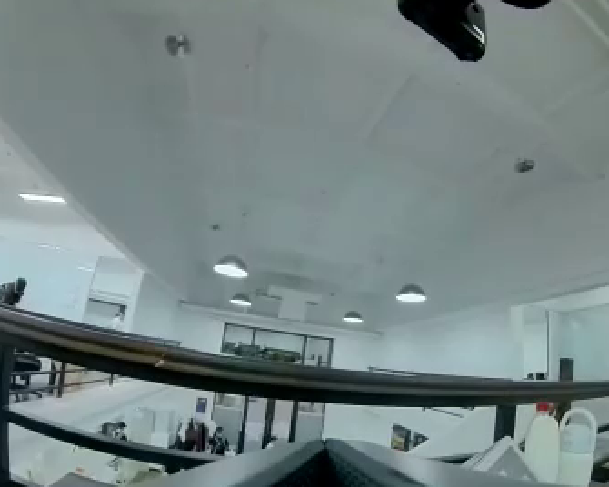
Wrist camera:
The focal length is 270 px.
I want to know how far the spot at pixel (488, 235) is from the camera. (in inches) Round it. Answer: Approximately 163 inches.
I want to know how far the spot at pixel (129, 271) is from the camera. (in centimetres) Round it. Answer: Approximately 534 centimetres.
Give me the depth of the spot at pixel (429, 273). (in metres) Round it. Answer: Approximately 5.41 metres.
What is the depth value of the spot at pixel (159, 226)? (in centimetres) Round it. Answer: Approximately 441 centimetres.
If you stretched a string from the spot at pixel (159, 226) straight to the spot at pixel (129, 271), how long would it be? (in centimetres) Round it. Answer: Approximately 178 centimetres.
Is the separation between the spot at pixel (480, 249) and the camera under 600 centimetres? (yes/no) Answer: Yes.
